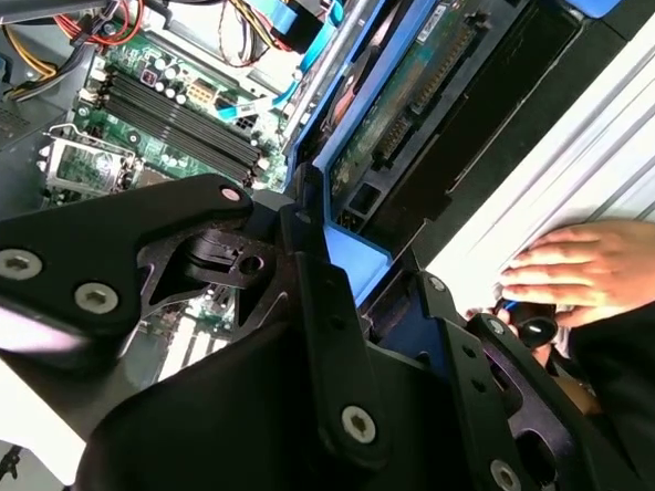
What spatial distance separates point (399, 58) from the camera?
0.435ft

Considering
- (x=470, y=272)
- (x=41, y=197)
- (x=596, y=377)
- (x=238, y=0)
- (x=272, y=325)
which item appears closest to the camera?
(x=272, y=325)

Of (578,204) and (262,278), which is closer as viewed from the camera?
(262,278)

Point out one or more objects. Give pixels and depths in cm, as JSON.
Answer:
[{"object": "ribbed worktop", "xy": [611, 143], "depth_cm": 39.2}, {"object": "blue-railed disk", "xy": [405, 108], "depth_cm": 12.7}, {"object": "motherboard", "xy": [175, 119], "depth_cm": 35.3}]

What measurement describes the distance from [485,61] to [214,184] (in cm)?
7.8

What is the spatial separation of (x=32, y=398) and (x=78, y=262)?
21mm

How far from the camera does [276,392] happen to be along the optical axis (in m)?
0.072

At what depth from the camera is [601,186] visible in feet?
1.361

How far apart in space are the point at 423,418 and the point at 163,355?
15.40 inches

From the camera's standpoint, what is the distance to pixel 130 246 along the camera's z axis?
0.256ft

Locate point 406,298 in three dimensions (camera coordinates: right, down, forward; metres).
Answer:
(0.023, 0.015, 0.129)

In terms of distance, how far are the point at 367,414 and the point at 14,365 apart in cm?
5.3

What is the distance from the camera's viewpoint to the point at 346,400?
6.9 cm

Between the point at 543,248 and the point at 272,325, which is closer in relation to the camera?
the point at 272,325

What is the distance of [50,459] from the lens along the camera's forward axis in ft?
0.220

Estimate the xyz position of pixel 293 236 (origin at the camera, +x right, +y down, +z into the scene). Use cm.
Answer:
(-0.8, -0.2, 10.7)

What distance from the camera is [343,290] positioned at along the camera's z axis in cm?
9.3

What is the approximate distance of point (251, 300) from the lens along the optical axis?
114 mm
